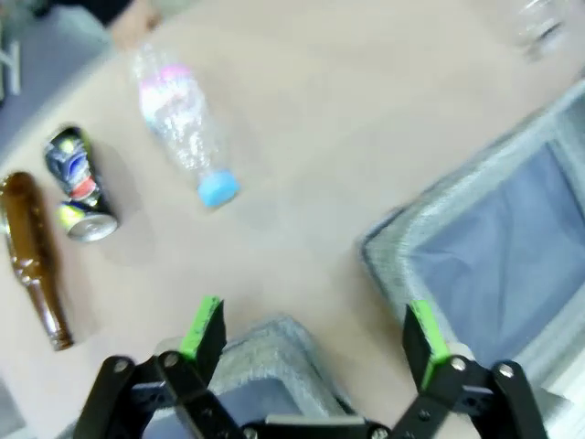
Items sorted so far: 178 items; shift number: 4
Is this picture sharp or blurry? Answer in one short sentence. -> The picture is rather blurry.
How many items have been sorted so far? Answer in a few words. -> 178 items.
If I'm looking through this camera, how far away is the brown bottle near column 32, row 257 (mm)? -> Approx. 255 mm
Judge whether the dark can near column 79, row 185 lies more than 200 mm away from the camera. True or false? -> True
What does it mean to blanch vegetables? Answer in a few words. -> Boil briefly, then cool in ice water.
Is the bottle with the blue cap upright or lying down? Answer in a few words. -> Lying down.
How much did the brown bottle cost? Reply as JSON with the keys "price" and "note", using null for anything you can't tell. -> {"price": null, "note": "The photo doesn't show what the bottle cost."}
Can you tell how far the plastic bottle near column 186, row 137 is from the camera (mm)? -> Approx. 265 mm
